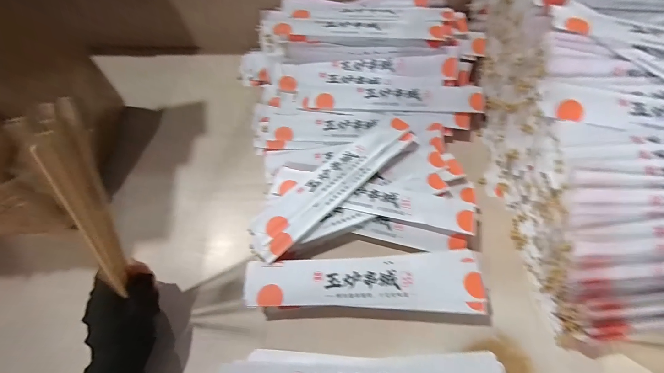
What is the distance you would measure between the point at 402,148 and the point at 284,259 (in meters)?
0.234

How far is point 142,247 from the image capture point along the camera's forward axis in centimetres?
42.5

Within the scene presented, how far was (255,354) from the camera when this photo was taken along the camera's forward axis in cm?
32.8

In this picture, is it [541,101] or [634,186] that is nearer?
[634,186]

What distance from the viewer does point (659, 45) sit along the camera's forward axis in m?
0.348

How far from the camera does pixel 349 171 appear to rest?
420mm

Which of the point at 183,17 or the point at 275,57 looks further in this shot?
the point at 183,17

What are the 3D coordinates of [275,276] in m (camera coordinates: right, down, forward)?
(-0.069, 0.111, 0.360)

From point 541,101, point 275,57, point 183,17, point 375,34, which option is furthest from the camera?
point 183,17

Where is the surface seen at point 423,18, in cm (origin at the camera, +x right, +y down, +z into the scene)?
(14.7, -27.0, 46.7)

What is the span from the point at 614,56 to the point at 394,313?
41.5cm

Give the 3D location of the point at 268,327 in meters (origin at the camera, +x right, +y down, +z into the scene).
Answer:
(-0.085, 0.187, 0.387)

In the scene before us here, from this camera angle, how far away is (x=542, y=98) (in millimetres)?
362

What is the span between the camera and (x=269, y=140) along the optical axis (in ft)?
1.564

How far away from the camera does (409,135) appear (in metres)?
0.446

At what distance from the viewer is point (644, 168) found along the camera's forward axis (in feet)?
1.022

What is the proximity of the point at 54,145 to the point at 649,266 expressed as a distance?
1.826 feet

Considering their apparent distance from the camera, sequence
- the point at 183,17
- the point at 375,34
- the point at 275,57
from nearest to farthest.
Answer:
the point at 375,34, the point at 275,57, the point at 183,17

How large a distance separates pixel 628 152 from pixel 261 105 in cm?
49.1

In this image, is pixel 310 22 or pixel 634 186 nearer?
pixel 634 186

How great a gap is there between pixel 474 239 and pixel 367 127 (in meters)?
0.230

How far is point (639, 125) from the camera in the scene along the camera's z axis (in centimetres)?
33.4

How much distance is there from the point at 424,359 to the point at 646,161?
1.057 ft
